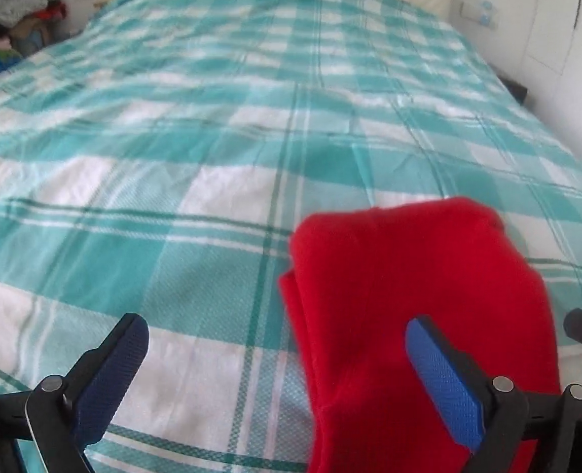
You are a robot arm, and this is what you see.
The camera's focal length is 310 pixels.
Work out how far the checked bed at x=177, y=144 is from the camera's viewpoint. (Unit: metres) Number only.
0.326
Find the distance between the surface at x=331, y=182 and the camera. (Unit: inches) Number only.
12.0
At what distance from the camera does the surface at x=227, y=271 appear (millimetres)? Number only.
220
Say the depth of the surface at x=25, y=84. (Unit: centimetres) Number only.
51.4
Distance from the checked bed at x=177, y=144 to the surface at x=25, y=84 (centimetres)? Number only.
64.8
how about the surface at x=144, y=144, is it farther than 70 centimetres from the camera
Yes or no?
no
